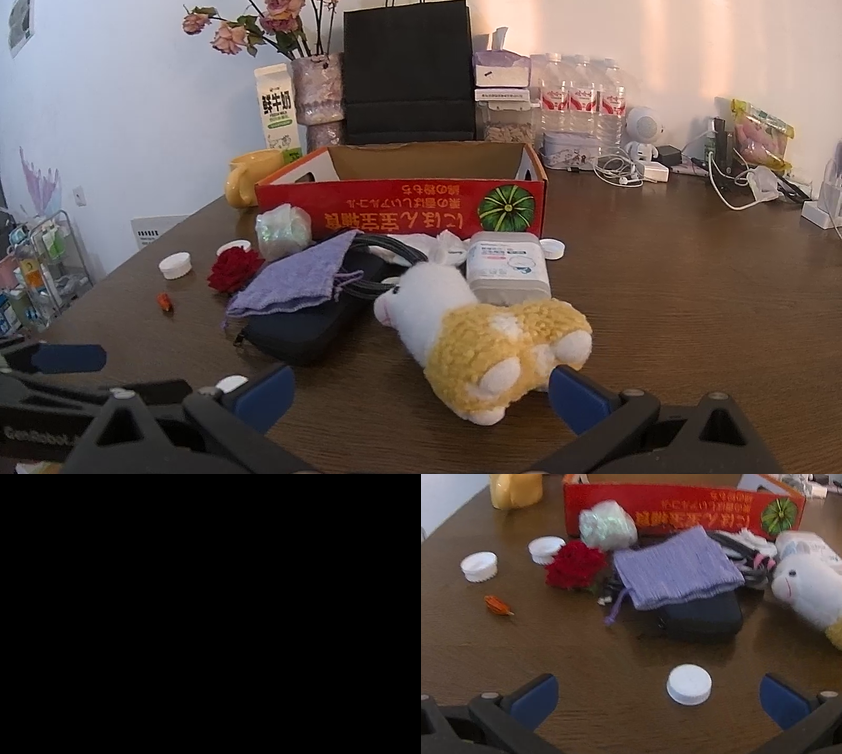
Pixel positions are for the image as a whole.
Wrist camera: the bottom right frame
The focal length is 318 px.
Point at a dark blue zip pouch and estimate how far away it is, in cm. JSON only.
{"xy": [701, 615], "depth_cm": 24.0}
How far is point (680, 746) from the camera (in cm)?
17.8
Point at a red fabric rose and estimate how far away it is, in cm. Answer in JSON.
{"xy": [575, 565], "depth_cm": 28.9}
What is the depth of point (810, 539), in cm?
34.9
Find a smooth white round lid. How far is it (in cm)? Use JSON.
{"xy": [688, 684], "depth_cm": 20.6}
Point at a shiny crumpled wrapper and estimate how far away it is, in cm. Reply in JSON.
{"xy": [605, 524], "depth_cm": 32.6}
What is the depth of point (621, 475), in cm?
57.2
